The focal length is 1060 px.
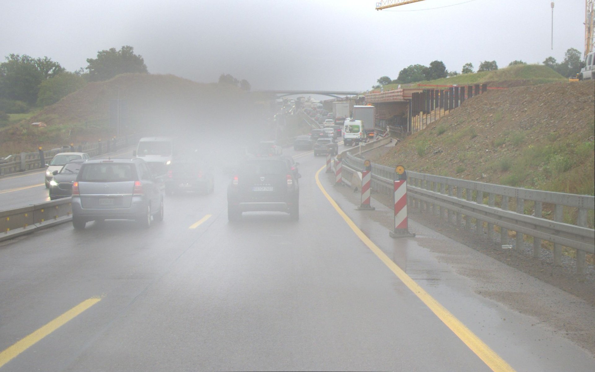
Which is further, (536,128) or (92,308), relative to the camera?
(536,128)

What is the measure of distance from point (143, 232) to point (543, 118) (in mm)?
32408

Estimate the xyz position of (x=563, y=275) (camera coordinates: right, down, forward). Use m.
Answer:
(3.91, 1.35, 15.49)

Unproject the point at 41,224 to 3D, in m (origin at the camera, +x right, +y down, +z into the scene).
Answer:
(-5.42, 0.91, 22.72)

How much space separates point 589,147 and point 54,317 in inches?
1065

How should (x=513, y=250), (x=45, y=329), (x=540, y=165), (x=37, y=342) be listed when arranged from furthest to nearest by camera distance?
(x=540, y=165), (x=513, y=250), (x=45, y=329), (x=37, y=342)

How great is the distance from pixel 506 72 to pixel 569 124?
81.7 feet

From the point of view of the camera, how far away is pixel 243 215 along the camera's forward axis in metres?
25.9

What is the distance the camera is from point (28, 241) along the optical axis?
20766 mm

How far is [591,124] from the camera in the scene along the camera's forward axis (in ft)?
140

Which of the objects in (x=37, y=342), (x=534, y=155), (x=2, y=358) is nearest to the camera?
(x=2, y=358)

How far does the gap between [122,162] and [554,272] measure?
10.9 meters

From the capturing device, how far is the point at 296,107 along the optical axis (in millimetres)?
25920

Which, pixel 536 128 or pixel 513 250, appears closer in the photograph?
pixel 513 250

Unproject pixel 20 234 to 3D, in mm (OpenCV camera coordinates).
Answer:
(-5447, 1023, 21006)

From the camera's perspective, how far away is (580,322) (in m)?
10.6

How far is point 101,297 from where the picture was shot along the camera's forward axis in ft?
39.9

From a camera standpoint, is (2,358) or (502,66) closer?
(2,358)

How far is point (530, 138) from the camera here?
47.1 meters

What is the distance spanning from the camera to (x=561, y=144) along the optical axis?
40140 millimetres

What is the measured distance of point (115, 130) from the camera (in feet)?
75.9

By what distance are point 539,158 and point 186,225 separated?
1910cm

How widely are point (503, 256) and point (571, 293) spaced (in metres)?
5.11
